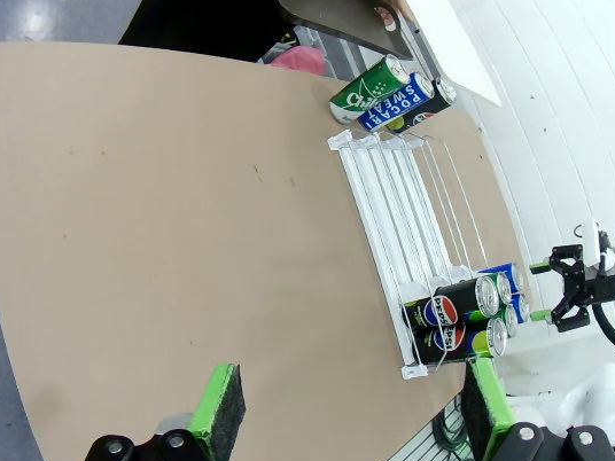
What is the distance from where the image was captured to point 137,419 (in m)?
0.32

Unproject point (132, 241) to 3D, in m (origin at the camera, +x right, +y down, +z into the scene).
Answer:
(-0.167, 0.010, 0.374)

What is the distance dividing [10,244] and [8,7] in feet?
4.88

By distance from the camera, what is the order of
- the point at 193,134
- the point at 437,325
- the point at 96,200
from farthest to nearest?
1. the point at 437,325
2. the point at 193,134
3. the point at 96,200

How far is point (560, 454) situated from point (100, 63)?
1.624 ft

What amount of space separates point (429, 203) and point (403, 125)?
6.10 inches

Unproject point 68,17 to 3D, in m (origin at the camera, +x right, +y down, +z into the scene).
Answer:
(-0.931, -0.850, 1.294)

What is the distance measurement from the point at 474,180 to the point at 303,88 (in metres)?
0.57

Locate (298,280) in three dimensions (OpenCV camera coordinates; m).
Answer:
(-0.010, 0.060, 0.501)

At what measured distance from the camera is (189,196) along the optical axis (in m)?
0.43

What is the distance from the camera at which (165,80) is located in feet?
1.48

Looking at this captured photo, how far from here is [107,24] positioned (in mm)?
1412

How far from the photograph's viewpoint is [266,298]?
461mm

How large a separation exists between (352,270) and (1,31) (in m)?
1.50

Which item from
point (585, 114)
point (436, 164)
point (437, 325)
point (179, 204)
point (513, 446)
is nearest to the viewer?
point (513, 446)

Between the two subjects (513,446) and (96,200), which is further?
(96,200)

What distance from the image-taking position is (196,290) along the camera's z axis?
405mm

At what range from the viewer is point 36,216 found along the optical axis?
314mm

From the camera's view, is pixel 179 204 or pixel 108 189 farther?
pixel 179 204

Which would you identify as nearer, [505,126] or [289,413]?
[289,413]

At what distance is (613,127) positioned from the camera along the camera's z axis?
1493 millimetres

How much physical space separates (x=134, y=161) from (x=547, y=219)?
1954 millimetres

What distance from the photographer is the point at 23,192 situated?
1.021ft
